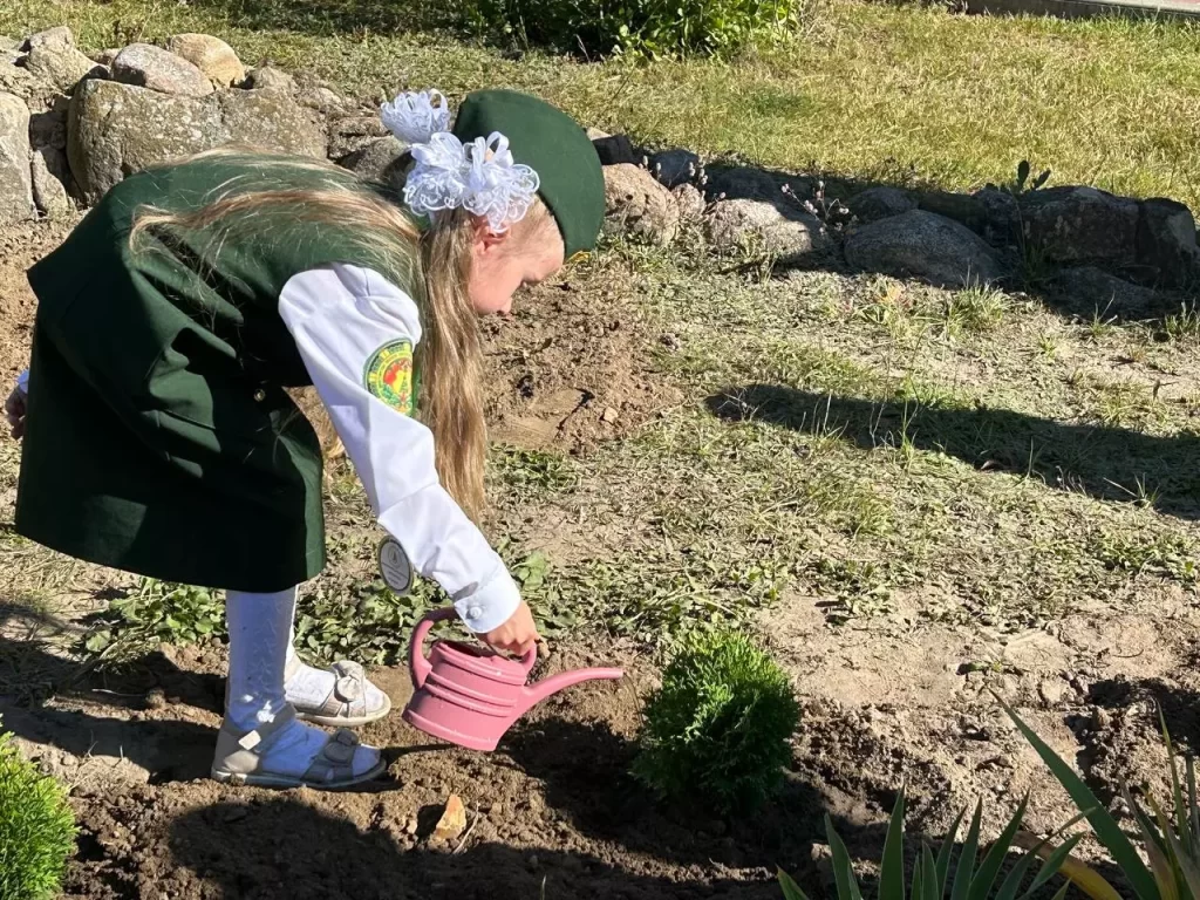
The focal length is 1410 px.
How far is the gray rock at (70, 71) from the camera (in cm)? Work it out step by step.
Edge pixels: (23, 60), (107, 75)
Physical span ≈ 36.7 cm
Span in the image = √((107 − 23)² + (75 − 60)²) = 85 px
Distance from the camera = focal length × physical span / span in the image = 1410 × 36.7 / 85 = 608.8 cm
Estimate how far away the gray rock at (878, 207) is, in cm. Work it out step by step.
Edge pixels: (849, 210), (909, 194)
Physical span ≈ 26.9 cm
Span in the image = √((909 − 849)² + (210 − 194)²) = 62 px
Distance from the camera = focal length × physical span / span in the image = 1410 × 26.9 / 62 = 611.8 cm
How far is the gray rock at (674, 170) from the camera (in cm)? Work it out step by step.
Edge pixels: (649, 167), (699, 167)
Physical span ≈ 21.6 cm
Span in the image = 699 − 649 = 50 px
Distance from the camera = focal length × physical span / span in the image = 1410 × 21.6 / 50 = 609.1 cm
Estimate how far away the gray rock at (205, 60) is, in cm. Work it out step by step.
Edge pixels: (177, 34), (241, 82)
Physical span ≈ 37.6 cm
Span in the image = √((241 − 177)² + (82 − 34)²) = 80 px
Distance from the camera = focal length × physical span / span in the image = 1410 × 37.6 / 80 = 662.7 cm
